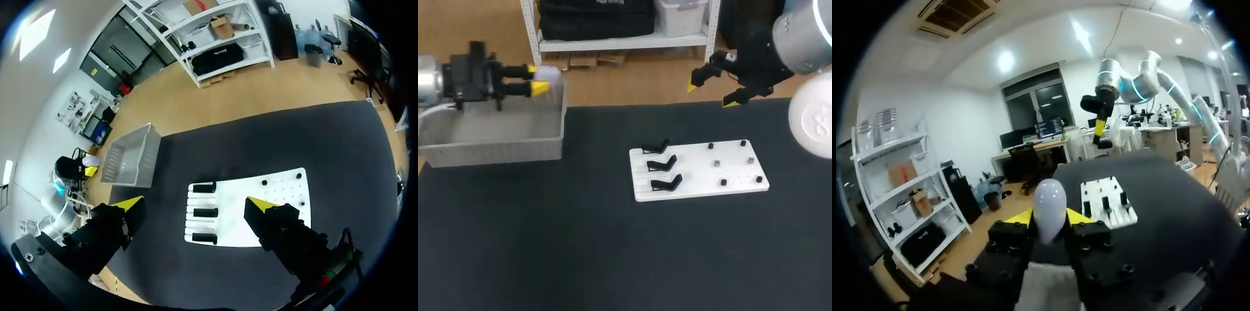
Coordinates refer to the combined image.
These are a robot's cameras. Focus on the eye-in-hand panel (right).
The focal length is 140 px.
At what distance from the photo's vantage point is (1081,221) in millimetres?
88

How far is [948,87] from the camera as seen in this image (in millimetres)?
1798

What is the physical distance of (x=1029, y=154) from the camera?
212.1 centimetres

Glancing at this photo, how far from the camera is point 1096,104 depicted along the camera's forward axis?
15.61 inches

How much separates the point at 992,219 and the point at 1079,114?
8.685 feet

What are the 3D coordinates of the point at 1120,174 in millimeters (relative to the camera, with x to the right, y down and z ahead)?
(332, 75, 572)

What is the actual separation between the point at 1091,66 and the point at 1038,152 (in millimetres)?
2277

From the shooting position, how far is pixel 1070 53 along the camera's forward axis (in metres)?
2.217

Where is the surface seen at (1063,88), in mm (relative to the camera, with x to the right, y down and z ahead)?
(333, -1617, 2882)

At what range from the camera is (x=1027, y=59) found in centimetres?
213.8

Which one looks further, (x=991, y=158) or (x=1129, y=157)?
(x=991, y=158)

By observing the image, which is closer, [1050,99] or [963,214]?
[963,214]

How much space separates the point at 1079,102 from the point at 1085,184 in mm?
2643

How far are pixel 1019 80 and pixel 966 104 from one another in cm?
145.0

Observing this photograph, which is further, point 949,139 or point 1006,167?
point 1006,167

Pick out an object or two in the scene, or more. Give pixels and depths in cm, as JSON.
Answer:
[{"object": "rounded case", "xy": [1050, 206], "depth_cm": 8.8}]

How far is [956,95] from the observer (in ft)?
6.511

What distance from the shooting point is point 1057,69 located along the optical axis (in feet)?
9.019
